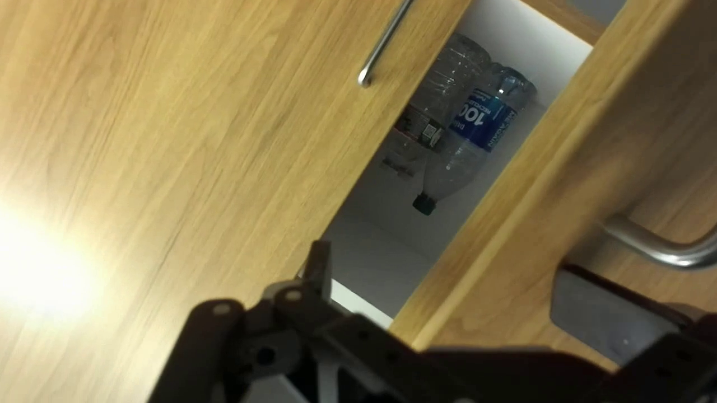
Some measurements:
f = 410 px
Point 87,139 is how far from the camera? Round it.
38 centimetres
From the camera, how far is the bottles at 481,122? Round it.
52 centimetres
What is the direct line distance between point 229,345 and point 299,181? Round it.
26 centimetres
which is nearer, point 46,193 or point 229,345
point 229,345
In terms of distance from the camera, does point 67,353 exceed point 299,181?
yes
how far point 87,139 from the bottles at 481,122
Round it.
43 centimetres
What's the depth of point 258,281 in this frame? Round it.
37 centimetres
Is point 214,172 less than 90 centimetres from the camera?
yes
